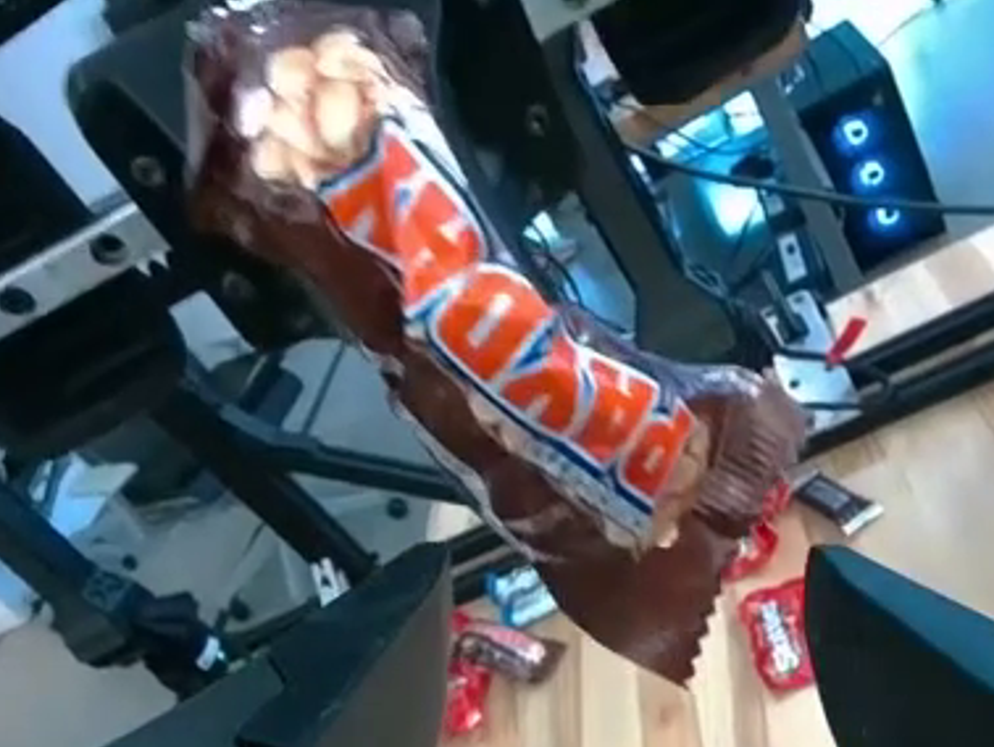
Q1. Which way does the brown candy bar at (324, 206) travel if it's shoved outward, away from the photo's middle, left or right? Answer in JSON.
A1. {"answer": "left"}

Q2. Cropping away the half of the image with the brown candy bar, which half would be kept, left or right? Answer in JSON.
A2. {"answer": "right"}

